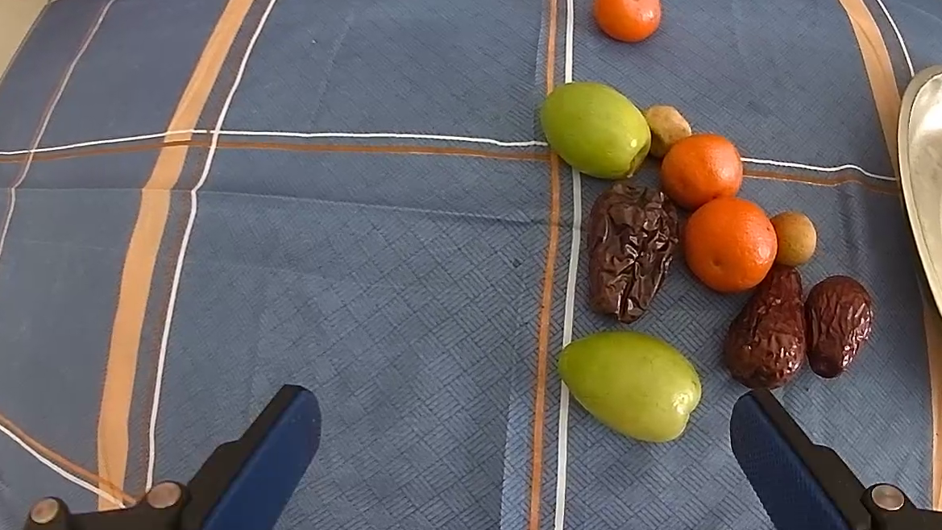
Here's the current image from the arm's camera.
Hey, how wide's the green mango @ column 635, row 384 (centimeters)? Just about 3.4 centimeters.
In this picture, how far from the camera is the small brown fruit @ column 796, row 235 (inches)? Looks like 7.2 inches.
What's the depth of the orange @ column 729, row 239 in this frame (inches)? I'd estimate 6.9 inches.
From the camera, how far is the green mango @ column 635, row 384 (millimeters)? Maybe 156 millimeters.
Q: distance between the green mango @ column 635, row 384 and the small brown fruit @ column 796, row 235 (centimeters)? roughly 9.6 centimeters
